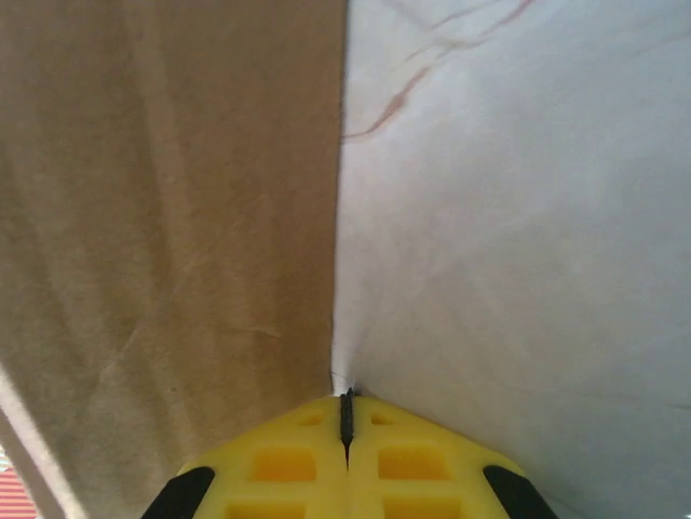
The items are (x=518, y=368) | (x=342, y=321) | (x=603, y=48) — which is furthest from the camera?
(x=342, y=321)

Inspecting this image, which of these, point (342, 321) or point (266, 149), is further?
point (342, 321)

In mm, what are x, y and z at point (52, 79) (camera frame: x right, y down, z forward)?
(-34, -21, 49)

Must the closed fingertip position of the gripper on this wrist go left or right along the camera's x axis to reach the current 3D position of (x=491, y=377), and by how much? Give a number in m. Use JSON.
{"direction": "right", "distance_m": 0.022}

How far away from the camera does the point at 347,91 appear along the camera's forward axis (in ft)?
0.206

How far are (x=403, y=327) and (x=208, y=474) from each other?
3.8 centimetres

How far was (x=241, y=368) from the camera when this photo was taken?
0.260ft

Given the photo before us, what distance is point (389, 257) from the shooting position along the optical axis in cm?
7.0

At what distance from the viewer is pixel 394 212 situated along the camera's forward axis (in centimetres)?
6.5

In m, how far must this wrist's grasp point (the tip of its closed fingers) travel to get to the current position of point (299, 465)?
0.024

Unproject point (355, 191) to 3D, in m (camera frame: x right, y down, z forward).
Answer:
(0.002, -0.011, 0.069)

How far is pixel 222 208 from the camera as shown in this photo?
6.4cm

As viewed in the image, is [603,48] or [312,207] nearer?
[603,48]

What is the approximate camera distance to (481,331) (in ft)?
0.206

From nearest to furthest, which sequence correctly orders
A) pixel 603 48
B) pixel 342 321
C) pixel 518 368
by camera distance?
pixel 603 48 < pixel 518 368 < pixel 342 321

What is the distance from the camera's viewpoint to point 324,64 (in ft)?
0.193

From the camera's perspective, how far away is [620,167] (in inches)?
1.70

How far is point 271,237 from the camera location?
6.9cm

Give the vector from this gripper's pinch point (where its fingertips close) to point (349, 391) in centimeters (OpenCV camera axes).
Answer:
(0.0, -0.8, -0.4)

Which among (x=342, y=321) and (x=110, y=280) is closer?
(x=110, y=280)

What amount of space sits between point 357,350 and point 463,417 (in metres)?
0.023

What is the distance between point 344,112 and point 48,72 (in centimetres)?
3.8

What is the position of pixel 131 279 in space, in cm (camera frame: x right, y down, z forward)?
(-3.2, 0.3, 6.4)
